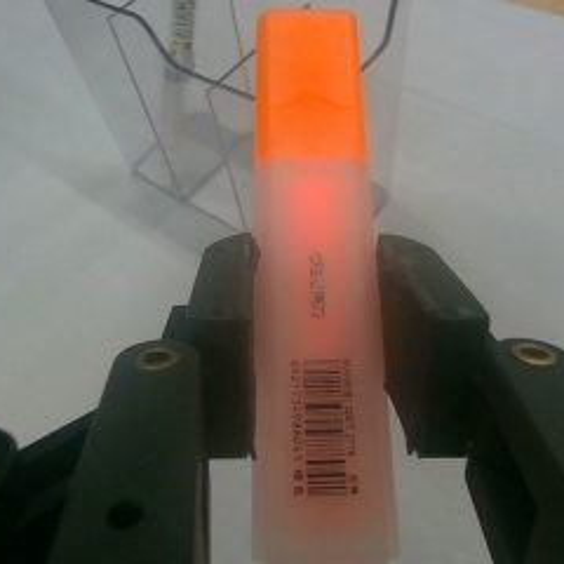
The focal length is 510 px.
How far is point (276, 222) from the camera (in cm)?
8.7
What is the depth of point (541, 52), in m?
0.29
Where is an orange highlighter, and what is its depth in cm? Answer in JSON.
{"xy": [323, 471], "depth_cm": 7.7}
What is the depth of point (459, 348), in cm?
7.3
